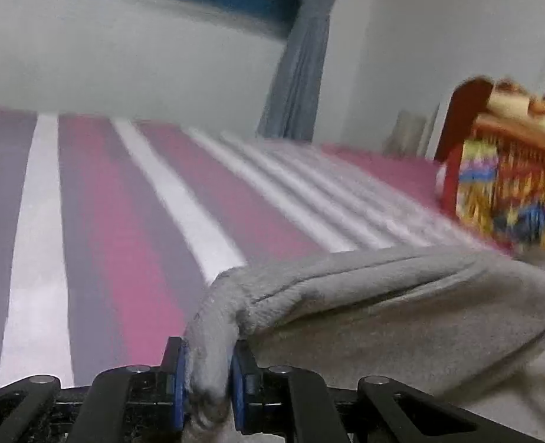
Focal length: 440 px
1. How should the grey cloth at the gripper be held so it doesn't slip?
Firmly, by a thick fold
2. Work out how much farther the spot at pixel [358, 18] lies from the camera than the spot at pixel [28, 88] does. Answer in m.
0.66 meters
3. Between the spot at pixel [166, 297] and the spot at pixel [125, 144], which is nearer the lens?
the spot at pixel [166, 297]
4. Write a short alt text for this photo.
A black gripper holds up a grey cloth in front of a surface with pink, white and grey stripes.
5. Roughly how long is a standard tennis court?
A standard tennis court is about 23.8 metres long.
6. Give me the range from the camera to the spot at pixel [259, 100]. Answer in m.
2.24 meters
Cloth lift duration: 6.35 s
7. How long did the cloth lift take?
6.35 s
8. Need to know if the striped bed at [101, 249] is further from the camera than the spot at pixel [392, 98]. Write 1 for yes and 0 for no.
0
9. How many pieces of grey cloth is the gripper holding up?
Just one
